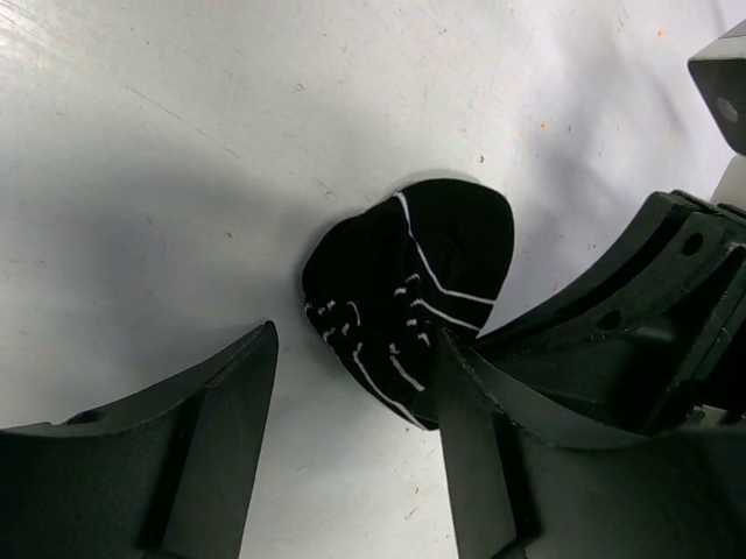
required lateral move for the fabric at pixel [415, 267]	Right
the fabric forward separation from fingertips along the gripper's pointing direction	31 mm
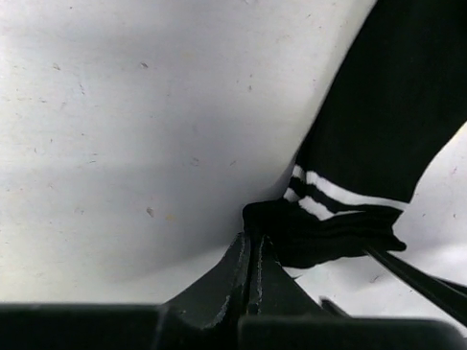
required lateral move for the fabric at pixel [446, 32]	Right
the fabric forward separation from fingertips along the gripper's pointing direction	66 mm
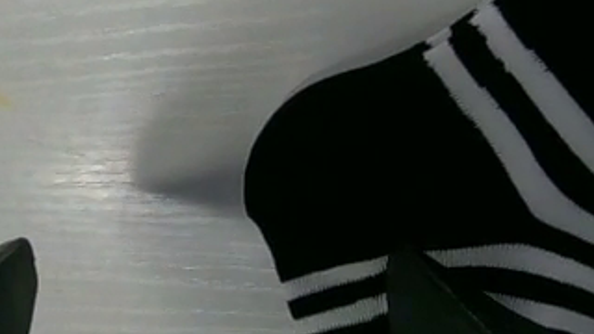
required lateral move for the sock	Right
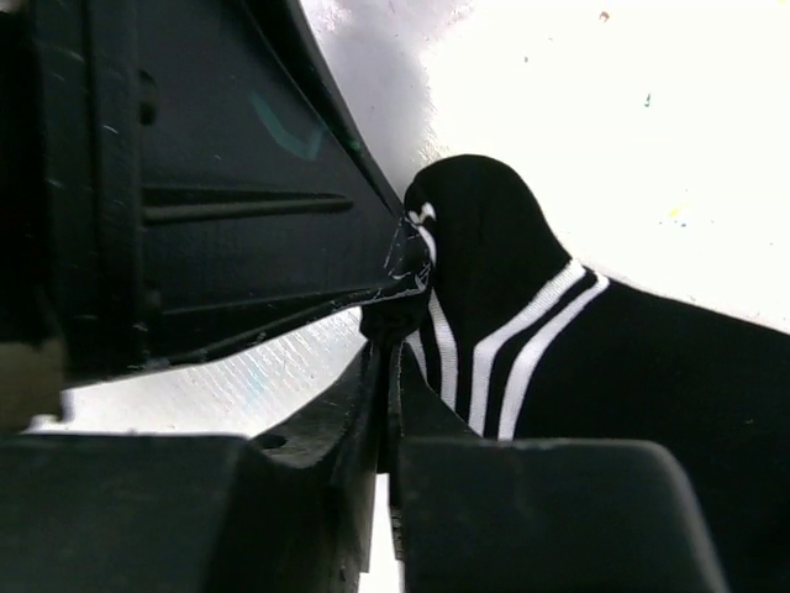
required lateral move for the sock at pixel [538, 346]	Right
